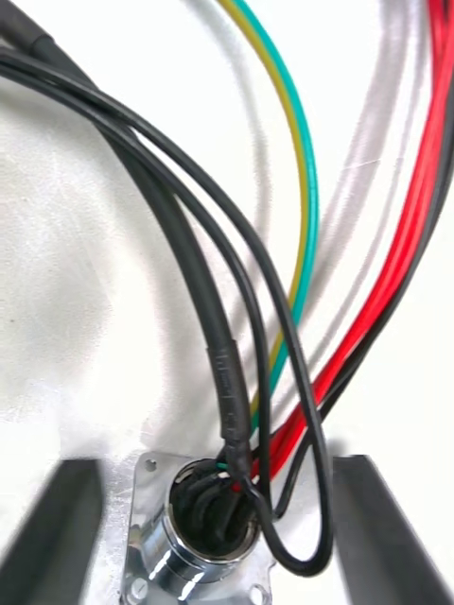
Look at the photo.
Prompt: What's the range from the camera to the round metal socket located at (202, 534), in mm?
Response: 80 mm.

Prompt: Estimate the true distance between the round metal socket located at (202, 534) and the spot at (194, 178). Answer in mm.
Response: 75 mm.

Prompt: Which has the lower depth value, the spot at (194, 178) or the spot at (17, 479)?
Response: The spot at (194, 178).

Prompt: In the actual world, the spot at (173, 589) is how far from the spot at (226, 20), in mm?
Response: 118 mm.

